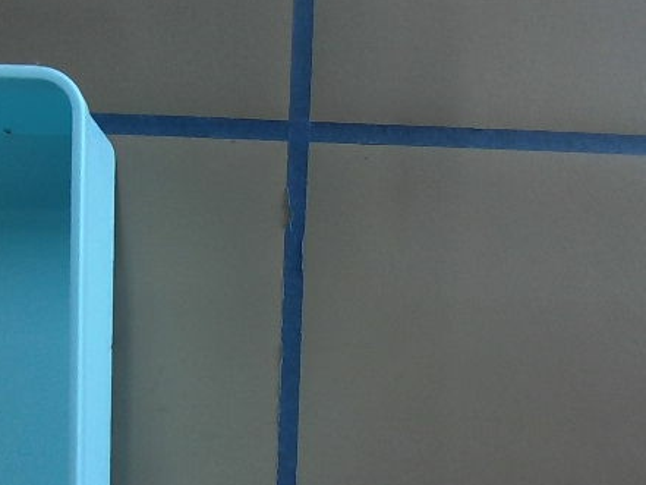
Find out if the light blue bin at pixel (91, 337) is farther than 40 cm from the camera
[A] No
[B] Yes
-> A
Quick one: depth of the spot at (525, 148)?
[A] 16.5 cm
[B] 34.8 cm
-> B
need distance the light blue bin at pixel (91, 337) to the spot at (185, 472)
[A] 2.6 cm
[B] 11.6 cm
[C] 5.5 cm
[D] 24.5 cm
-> B
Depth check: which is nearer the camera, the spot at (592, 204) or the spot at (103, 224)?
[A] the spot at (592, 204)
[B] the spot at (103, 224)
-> B
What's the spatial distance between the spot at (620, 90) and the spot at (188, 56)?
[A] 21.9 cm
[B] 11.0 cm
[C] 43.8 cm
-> A
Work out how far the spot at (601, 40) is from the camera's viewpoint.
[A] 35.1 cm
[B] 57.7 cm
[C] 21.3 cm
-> A
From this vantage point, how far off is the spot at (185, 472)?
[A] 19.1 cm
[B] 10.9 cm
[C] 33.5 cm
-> C
